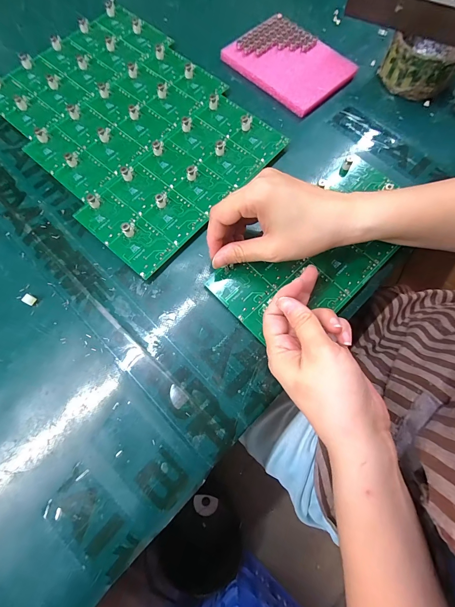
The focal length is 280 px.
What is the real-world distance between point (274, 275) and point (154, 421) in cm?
16.9

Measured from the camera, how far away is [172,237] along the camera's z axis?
0.927ft

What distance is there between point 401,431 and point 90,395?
0.280 meters

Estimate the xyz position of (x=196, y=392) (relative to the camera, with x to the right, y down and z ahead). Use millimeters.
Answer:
(-27, 78, 245)

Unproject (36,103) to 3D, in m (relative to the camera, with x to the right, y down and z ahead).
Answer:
(-0.222, -0.233, 0.328)

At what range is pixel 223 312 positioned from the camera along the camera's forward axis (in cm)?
26.9

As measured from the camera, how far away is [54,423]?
23.5cm

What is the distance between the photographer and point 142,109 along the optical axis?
0.330 meters

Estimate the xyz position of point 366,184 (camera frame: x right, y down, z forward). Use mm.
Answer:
(151, -129, 306)

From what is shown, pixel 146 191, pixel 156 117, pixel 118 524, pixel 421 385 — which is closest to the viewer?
pixel 118 524

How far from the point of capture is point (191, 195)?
0.298m

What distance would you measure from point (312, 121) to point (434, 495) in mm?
379

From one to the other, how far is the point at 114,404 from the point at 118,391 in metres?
0.011

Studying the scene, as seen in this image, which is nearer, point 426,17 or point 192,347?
point 192,347

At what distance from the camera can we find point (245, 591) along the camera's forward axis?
613 millimetres

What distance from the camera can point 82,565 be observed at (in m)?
0.205

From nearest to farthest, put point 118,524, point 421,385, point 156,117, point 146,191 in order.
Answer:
point 118,524 < point 421,385 < point 146,191 < point 156,117

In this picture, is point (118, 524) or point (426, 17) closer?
point (118, 524)

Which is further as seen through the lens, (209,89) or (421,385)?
(209,89)

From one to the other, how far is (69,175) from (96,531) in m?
0.329

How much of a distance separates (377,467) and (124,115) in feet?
1.351

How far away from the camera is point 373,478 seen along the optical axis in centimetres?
16.8

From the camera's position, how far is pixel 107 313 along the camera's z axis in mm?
264
